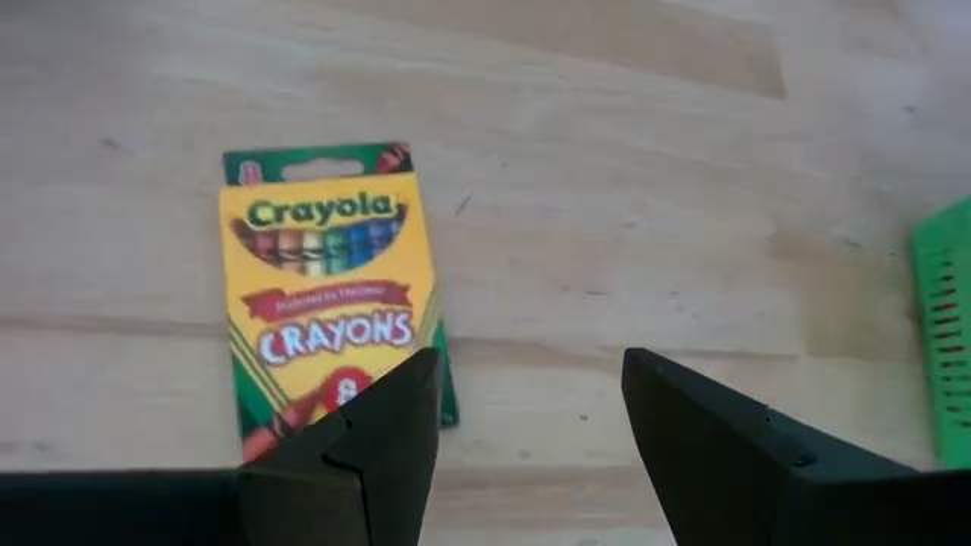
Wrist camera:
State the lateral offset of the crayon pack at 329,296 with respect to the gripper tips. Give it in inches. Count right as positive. -2.7
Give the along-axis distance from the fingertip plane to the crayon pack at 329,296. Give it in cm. 7.0
